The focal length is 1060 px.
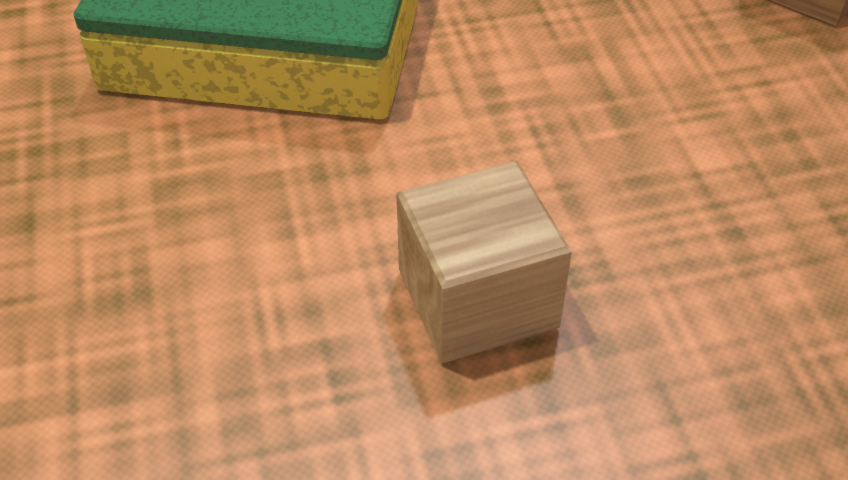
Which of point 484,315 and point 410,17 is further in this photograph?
point 410,17

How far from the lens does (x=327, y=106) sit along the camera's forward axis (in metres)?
0.300

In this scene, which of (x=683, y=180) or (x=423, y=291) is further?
(x=683, y=180)

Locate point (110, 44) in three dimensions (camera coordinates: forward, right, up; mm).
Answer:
(295, -87, 54)

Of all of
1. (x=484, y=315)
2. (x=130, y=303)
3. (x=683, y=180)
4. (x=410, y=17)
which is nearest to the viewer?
(x=484, y=315)

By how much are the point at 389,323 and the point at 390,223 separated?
0.032 m

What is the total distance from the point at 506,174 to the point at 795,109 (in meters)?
0.108

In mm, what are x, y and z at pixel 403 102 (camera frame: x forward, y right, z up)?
(309, -6, 40)

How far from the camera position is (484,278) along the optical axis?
0.229 m

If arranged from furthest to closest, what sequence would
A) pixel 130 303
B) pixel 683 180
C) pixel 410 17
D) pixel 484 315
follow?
pixel 410 17 → pixel 683 180 → pixel 130 303 → pixel 484 315

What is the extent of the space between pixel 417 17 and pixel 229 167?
8.4 cm

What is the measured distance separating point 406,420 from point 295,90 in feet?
0.348

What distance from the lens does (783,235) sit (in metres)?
0.275

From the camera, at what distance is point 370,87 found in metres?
0.292

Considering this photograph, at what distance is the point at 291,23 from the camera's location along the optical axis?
0.287m

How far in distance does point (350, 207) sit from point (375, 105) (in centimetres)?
3.3

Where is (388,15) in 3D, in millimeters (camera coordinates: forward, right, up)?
(289, -10, 61)

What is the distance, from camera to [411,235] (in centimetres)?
24.2

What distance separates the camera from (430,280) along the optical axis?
0.772ft

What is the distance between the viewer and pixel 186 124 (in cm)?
30.3

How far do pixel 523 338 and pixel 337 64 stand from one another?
0.092m

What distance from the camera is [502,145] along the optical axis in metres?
0.297

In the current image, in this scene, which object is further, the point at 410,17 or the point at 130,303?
the point at 410,17
